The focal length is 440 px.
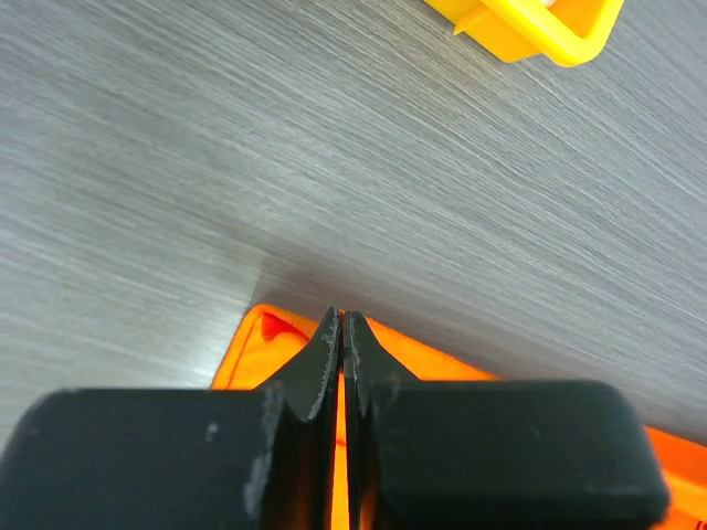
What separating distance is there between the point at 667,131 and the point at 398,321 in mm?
273

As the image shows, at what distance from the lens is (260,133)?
0.777ft

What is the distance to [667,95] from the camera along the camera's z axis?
339 mm

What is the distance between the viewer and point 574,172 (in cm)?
31.7

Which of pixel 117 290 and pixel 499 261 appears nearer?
pixel 117 290

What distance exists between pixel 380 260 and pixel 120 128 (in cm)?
15.8

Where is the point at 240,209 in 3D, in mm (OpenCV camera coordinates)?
(-63, -32, 238)

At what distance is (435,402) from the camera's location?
0.111 feet

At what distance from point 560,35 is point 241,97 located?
0.556 feet

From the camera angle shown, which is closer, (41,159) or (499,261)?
(41,159)

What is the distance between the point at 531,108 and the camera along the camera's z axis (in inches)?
11.67

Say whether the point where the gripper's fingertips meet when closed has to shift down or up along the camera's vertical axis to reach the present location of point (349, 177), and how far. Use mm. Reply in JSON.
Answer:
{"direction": "up", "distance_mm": 72}

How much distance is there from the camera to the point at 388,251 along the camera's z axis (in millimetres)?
273

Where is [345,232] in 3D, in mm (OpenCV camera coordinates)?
(-6, -21, 261)

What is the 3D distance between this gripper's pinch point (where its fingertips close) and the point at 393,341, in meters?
0.14

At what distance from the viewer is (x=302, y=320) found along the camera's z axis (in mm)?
258

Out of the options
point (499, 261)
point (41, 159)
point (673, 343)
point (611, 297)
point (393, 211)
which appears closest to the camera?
point (41, 159)

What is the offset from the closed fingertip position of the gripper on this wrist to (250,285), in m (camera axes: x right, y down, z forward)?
(-0.056, -0.008, 0.096)

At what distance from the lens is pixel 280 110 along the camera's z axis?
0.24 m

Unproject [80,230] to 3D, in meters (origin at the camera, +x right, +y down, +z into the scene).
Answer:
(-0.136, -0.018, 0.213)

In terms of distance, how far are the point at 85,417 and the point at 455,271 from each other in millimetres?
274

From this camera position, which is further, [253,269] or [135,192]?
[253,269]

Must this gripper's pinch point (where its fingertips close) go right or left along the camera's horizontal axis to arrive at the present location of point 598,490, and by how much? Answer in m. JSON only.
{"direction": "right", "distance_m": 0.020}

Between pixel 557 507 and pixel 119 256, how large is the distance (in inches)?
9.25

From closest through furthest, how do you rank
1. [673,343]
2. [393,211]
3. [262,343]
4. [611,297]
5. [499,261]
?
1. [262,343]
2. [393,211]
3. [499,261]
4. [611,297]
5. [673,343]

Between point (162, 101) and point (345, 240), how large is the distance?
0.12 m

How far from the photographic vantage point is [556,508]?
0.03 meters
